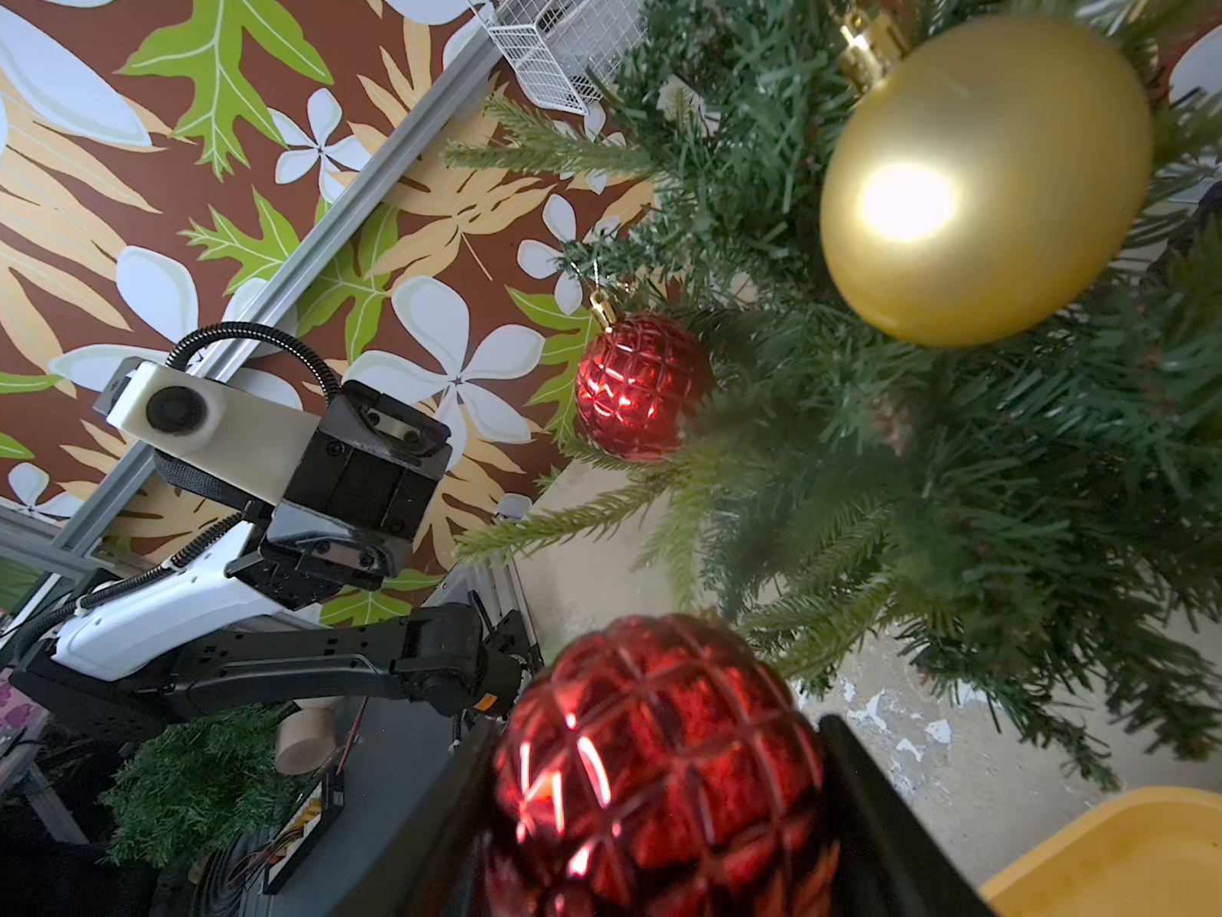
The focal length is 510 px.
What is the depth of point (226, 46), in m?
0.493
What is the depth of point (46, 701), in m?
0.409
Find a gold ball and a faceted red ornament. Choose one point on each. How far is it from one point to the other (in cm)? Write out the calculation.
Gold ball: pixel (988, 170), depth: about 8.9 cm
Faceted red ornament: pixel (657, 762), depth: about 6.6 cm
Difference in the image plane: about 10.1 cm
Depth difference = 8.9 - 6.6 = 2.3 cm
Total distance = sqrt(difference in the image plane^2 + depth difference^2) = sqrt(10.1^2 + 2.3^2) = 10.4 cm
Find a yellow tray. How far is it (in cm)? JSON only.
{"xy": [1171, 851], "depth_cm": 25.2}
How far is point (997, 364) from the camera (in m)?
0.190
